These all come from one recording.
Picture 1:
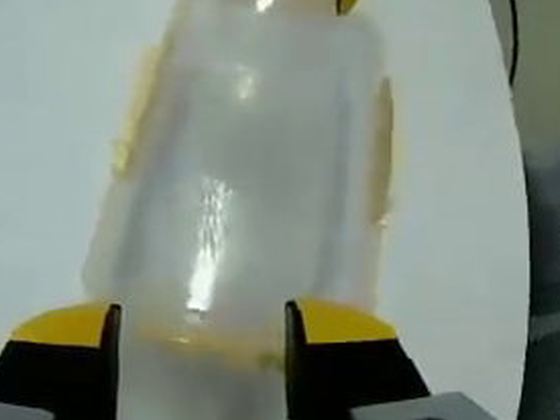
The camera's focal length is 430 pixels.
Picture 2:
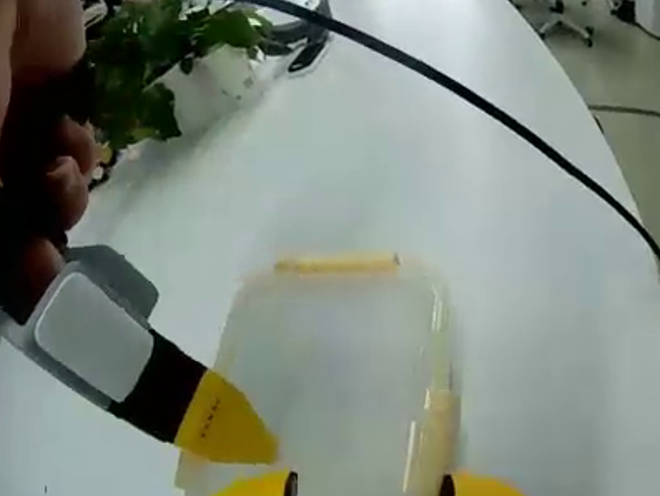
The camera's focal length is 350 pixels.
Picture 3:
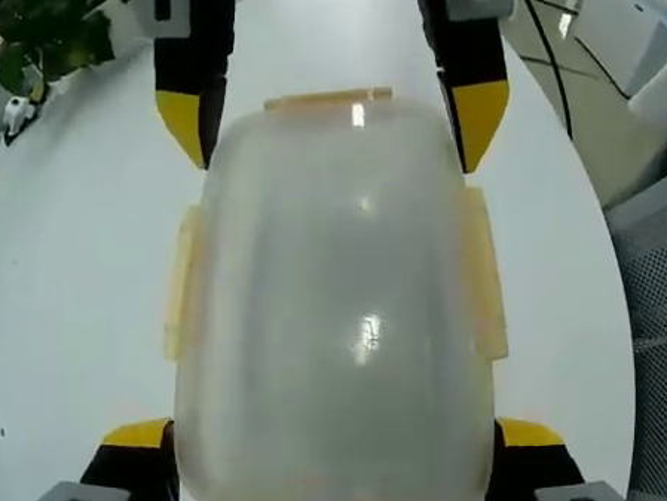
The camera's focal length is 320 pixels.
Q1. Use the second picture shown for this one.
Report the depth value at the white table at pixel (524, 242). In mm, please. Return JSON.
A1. {"result_mm": 216}

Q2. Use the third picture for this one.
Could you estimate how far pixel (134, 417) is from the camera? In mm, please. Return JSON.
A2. {"result_mm": 157}

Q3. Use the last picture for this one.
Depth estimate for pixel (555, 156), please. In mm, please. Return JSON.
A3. {"result_mm": 196}

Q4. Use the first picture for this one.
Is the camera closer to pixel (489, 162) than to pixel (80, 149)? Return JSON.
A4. {"result": false}

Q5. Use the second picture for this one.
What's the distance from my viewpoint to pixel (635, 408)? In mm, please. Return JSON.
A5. {"result_mm": 124}

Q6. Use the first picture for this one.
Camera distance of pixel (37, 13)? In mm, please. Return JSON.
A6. {"result_mm": 252}

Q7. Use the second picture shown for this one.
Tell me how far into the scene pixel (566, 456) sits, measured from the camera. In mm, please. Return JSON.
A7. {"result_mm": 128}

